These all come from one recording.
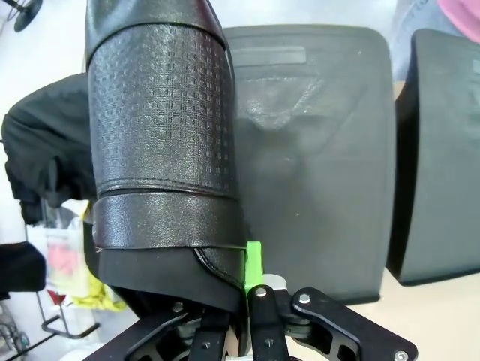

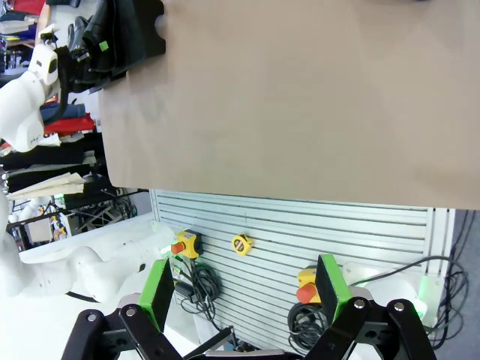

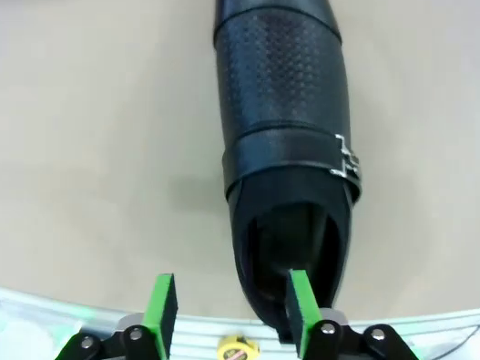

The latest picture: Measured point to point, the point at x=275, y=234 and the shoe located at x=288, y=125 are 6 centimetres apart.
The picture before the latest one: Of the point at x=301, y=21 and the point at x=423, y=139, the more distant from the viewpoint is the point at x=301, y=21.
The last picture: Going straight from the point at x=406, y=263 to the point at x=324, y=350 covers 24 centimetres.
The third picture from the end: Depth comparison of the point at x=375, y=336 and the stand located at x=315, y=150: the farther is the stand located at x=315, y=150.
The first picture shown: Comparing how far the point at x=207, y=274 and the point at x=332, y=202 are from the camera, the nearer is the point at x=207, y=274.
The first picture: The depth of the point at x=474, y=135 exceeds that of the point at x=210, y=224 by 9 centimetres.
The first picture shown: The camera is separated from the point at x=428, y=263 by 23 centimetres.
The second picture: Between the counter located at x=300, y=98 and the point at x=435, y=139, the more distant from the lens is the counter located at x=300, y=98.
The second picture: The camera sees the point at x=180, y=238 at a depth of 92 centimetres.
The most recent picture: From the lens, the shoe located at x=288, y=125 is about 17 centimetres away.
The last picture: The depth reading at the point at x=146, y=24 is 22 centimetres.
